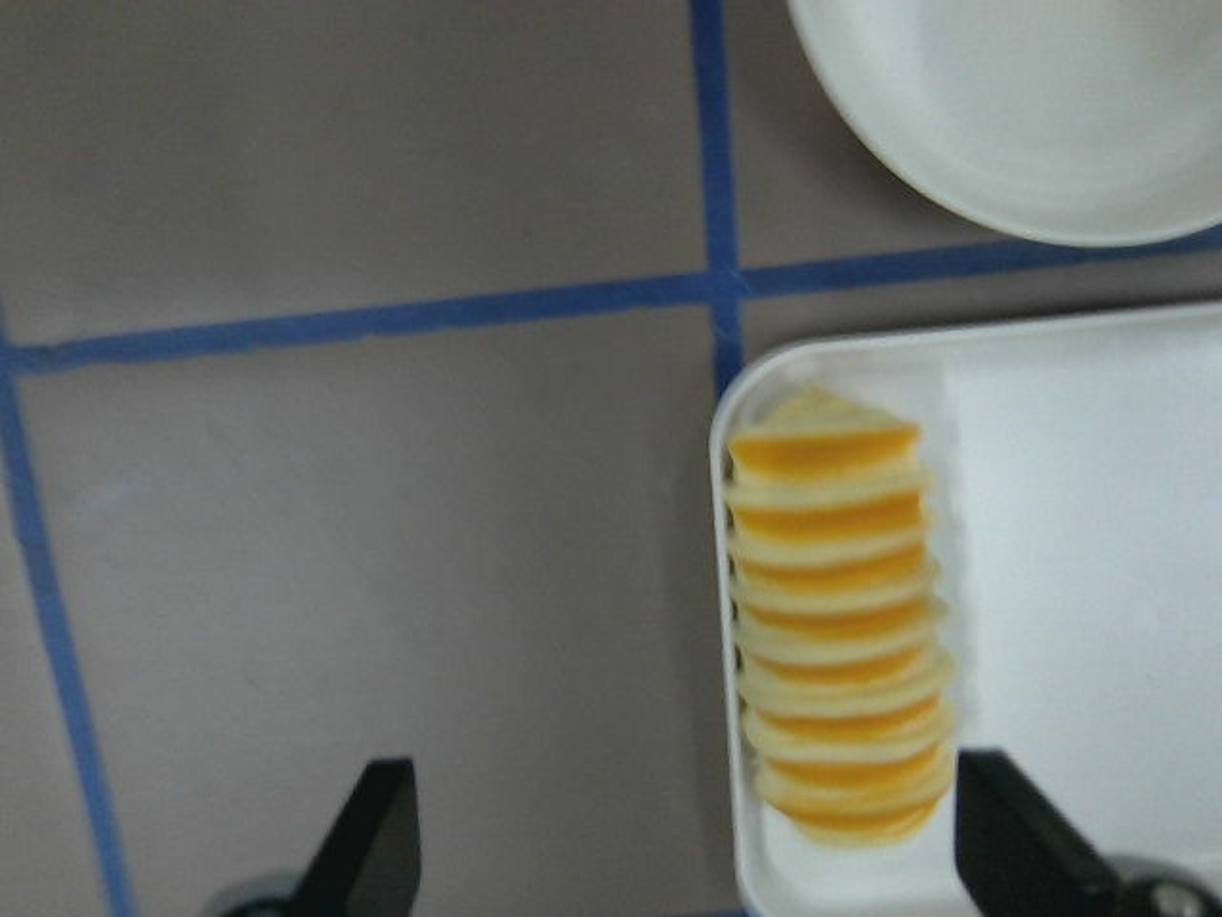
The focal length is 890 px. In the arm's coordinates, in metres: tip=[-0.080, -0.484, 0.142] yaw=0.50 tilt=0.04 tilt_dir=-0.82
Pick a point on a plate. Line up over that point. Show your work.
Plate: at (1051, 119)
Going straight down, the gripper lands at: (645, 560)
Gap right in the image ~ 0.128 m
Gap up in the image ~ 0.141 m
Image right, in the arm's axes = (cos(yaw), sin(yaw)) = (cos(0.50), sin(0.50)) = (0.878, 0.479)
Image up, in the arm's axes = (-sin(yaw), cos(yaw)) = (-0.479, 0.878)
Move = gap right * image right + gap up * image up = 0.128 * (0.878, 0.479) + 0.141 * (-0.479, 0.878) = (0.045, 0.185) m
Goal = tip + move = (-0.080, -0.484) + (0.045, 0.185) = (-0.035, -0.299) m
Length of the move = sqrt(0.045**2 + 0.185**2) = 0.190 m
Lined up already (within 0.02 m)? 0.190 >= 0.02, so no
